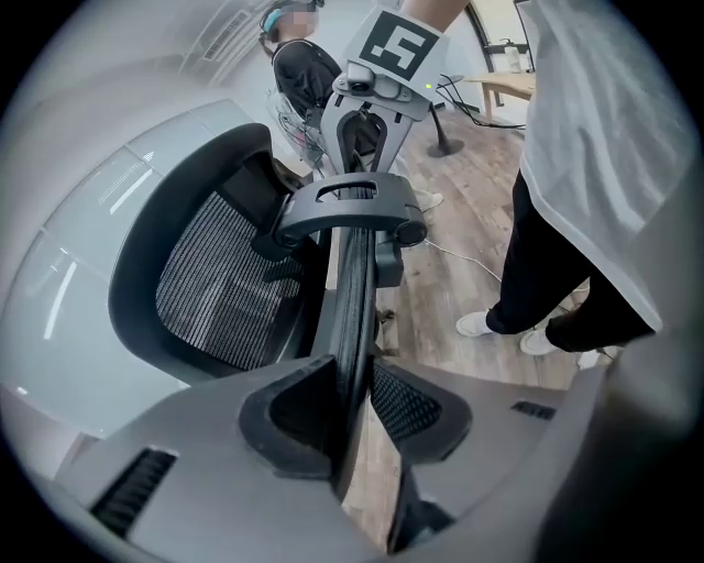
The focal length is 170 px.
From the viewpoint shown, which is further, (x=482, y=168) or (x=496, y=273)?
(x=482, y=168)

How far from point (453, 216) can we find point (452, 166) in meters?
0.663

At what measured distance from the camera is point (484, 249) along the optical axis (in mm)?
809

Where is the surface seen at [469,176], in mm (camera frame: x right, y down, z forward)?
(956, -850, 1076)

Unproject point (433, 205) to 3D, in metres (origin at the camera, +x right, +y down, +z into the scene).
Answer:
(0.610, -0.563, 1.124)

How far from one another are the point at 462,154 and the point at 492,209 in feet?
2.754

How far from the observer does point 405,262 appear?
1.059 meters

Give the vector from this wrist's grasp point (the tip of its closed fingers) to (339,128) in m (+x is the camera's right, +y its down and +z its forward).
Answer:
(-0.025, -0.235, 0.048)

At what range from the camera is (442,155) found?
4.417ft

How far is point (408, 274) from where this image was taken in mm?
1009

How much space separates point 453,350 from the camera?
0.693 m

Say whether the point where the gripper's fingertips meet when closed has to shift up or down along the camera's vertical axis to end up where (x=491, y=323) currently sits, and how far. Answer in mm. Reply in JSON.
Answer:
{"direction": "down", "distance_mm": 145}

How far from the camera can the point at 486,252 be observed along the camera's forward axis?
797 mm

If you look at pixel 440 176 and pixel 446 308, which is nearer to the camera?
pixel 446 308

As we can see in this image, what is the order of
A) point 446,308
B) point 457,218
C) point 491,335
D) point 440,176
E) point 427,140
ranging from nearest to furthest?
point 491,335, point 446,308, point 457,218, point 440,176, point 427,140

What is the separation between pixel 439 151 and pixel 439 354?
6.402ft

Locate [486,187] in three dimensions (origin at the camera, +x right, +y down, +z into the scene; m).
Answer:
(1.001, -0.690, 0.951)

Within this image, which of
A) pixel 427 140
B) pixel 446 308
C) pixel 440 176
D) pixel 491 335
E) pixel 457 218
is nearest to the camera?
pixel 491 335

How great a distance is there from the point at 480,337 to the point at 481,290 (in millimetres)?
240

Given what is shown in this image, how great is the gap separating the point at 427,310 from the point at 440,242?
0.455m

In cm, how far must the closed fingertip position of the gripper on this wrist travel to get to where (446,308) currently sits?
85.1

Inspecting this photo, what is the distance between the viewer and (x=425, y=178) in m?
1.317

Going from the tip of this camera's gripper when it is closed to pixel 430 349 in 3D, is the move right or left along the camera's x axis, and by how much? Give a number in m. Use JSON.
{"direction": "right", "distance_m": 0.381}

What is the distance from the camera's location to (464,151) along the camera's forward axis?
4.009 ft

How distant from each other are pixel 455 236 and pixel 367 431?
4.159 feet

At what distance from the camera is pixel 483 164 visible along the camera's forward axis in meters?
1.046
